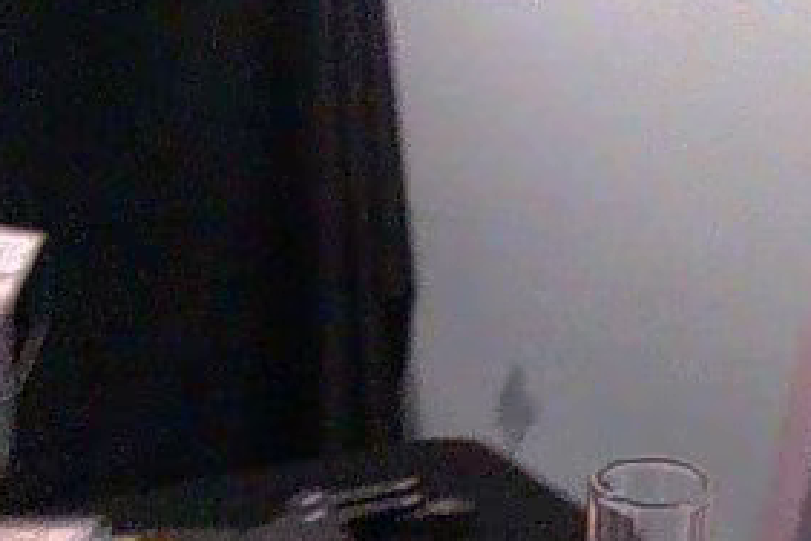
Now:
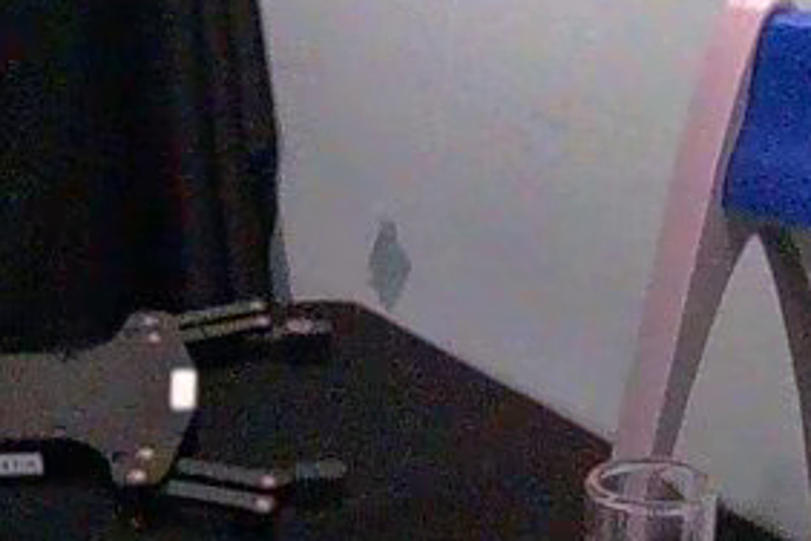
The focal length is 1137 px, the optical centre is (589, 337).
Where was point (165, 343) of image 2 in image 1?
[324, 523]
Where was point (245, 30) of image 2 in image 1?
[391, 186]
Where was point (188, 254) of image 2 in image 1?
[328, 391]
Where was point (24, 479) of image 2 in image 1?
out of view
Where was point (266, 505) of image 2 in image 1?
out of view
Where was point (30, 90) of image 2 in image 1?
[197, 241]
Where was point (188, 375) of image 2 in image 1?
out of view
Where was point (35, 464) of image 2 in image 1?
out of view
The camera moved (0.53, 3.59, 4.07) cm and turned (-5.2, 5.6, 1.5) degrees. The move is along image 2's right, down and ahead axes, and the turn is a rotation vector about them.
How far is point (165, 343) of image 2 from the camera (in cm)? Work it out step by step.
Match in image 1: (324, 523)
Lens distortion: small
Without the rotation = (324, 523) rotated by (5.2, -5.6, -1.5) degrees = (211, 430)
Shift in y = 430 − 343 = 87 px
Pixels from centre = 430 − 337 = 93 px
Depth = (focal length × move down − pixels from centre × move ahead) ÷ shift = (1137 × 3.59 − 93 × 4.07) ÷ 87 = (4081.83 − 378.51) ÷ 87 = 3703.32 ÷ 87 = 42.6 cm
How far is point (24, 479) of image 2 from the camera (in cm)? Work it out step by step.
Match in image 1: out of view, so can't triangulate
Depth by eye ≈ 39.2 cm
